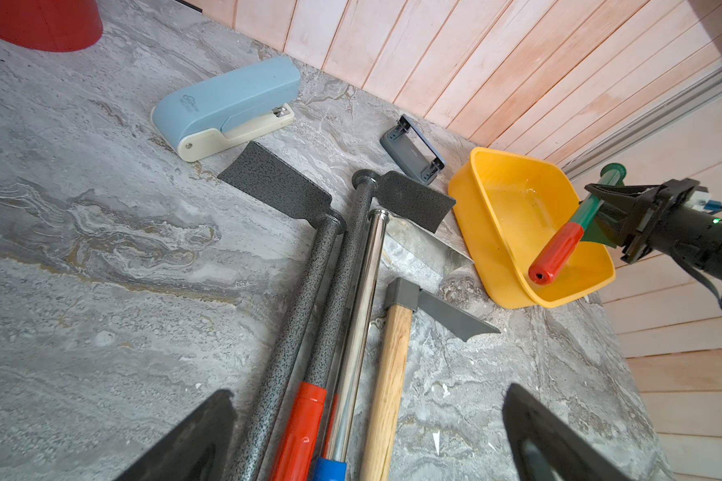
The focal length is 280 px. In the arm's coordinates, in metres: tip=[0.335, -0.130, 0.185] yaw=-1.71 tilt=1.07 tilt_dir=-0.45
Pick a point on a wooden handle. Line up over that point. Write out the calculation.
Wooden handle: at (381, 434)
Going straight down, the gripper lands at: (274, 404)
Offset right in the image ≈ 0.097 m
Offset up in the image ≈ -0.021 m
Image right, in the arm's axes = (cos(yaw), sin(yaw)) = (cos(-1.71), sin(-1.71)) = (-0.139, -0.990)
Image up, in the arm's axes = (-sin(yaw), cos(yaw)) = (0.990, -0.139)
Move = offset right * image right + offset up * image up = 0.097 * (-0.139, -0.990) + (-0.021) * (0.990, -0.139) = (-0.034, -0.093) m
Goal = tip + move = (0.335, -0.130) + (-0.034, -0.093) = (0.301, -0.223) m
Distance to move = sqrt((-0.034)^2 + (-0.093)^2) = 0.099 m
Lined up already (within 0.02 m)? 0.099 >= 0.02, so no
